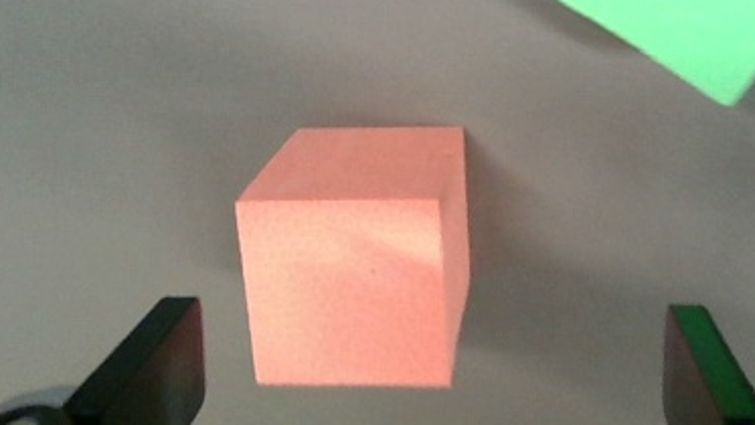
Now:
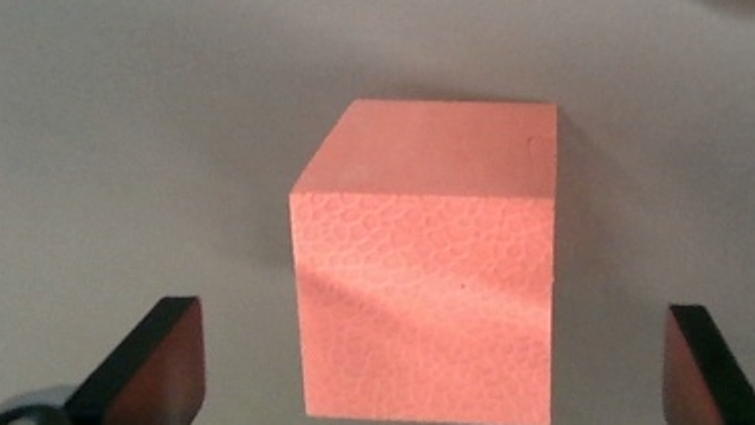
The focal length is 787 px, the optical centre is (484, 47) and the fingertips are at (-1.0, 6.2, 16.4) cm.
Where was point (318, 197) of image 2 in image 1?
[258, 204]
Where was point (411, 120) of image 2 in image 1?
[341, 143]
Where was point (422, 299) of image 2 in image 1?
[343, 284]
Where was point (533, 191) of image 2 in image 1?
[426, 193]
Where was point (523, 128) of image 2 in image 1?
[431, 147]
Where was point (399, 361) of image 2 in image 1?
[328, 336]
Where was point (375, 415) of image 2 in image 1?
[311, 381]
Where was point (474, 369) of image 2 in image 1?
[386, 340]
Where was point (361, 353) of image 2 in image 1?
[297, 330]
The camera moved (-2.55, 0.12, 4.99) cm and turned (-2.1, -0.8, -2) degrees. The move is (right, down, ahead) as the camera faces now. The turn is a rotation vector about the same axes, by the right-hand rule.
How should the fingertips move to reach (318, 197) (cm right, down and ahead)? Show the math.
Same point in image 1: (258, 204)
Lens distortion: small
Corrected for the turn = (258, 204) rotated by (2.1, 0.8, 2) degrees = (266, 166)
Disparity in x = 266 - 318 = -52 px
Pixels from centre = 266 - 484 = -218 px
Depth = (focal length * move right - pixels from centre * move ahead) / disparity = (787 * (-2.55) - (-218) * 4.99) / (-52) = (-2006.85 - (-1087.82)) / (-52) = -919.03 / (-52) = 17.7 cm
Right of the camera = (x - centre x) * depth / focal length = (318 - 484) * 17.7 / 787 = -3.7 cm
Down from the camera = (y - centre y) * depth / focal length = (197 - 47) * 17.7 / 787 = 3.4 cm
Offset = (right, down, depth) - fingertips = (-3.7, 3.4, 17.7) - (-1.0, 6.2, 16.4) = (-2.7, -2.8, 1.3) cm
Between the fingers? no
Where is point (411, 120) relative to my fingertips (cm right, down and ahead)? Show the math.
Same point in image 1: (341, 143)
Lens distortion: small
Corrected for the turn = (341, 143) rotated by (2.1, 0.8, 2) degrees = (350, 109)
Disparity in x = 350 - 411 = -61 px
Pixels from centre = 350 - 484 = -134 px
Depth = (focal length * move right - pixels from centre * move ahead) / disparity = (787 * (-2.55) - (-134) * 4.99) / (-61) = (-2006.85 - (-668.66)) / (-61) = -1338.19 / (-61) = 21.9 cm
Right of the camera = (x - centre x) * depth / focal length = (411 - 484) * 21.9 / 787 = -2.0 cm
Down from the camera = (y - centre y) * depth / focal length = (120 - 47) * 21.9 / 787 = 2.0 cm
Offset = (right, down, depth) - fingertips = (-2.0, 2.0, 21.9) - (-1.0, 6.2, 16.4) = (-1.0, -4.2, 5.5) cm
Between the fingers? no
